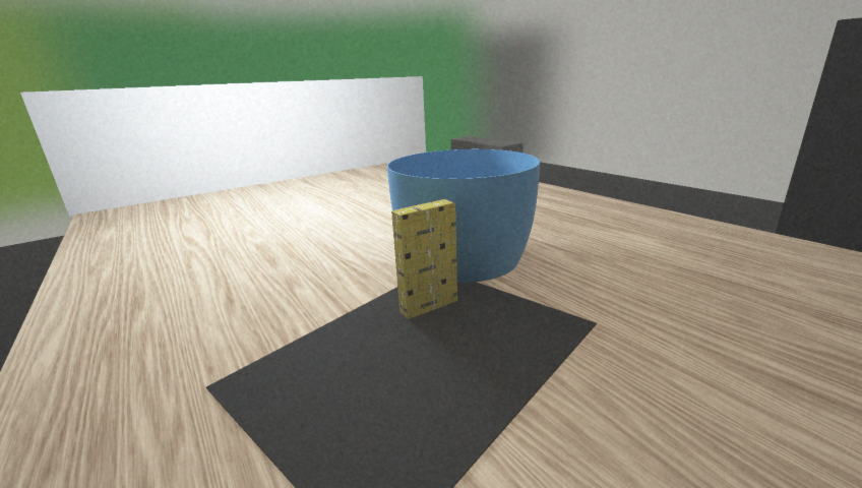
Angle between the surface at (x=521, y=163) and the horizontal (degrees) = 90
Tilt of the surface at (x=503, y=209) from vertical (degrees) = 3
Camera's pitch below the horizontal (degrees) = 22
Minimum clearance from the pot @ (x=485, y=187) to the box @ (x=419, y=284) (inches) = 0.6
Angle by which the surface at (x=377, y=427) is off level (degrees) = 0
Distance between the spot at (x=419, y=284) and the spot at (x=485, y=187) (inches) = 6.5
